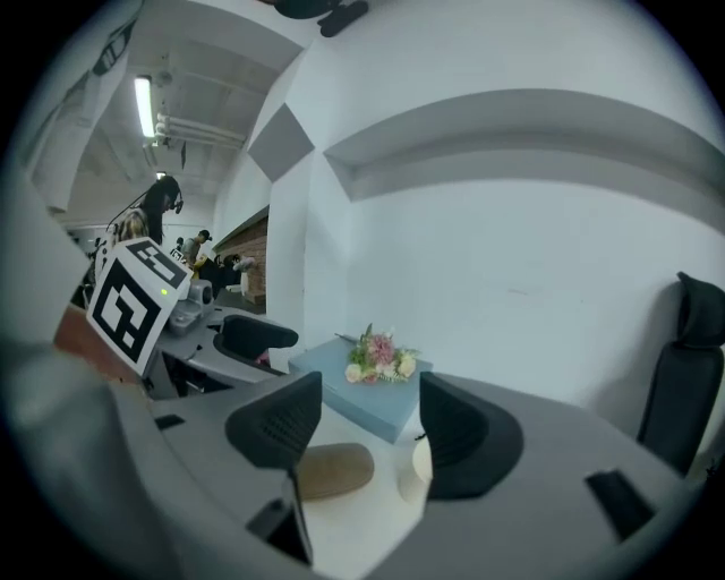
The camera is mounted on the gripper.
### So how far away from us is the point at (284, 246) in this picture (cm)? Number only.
64.5

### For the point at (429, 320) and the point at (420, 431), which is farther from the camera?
point at (429, 320)

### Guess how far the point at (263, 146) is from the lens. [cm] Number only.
55.0

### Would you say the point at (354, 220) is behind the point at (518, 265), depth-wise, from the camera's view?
Yep

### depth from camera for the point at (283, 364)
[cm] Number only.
74.4

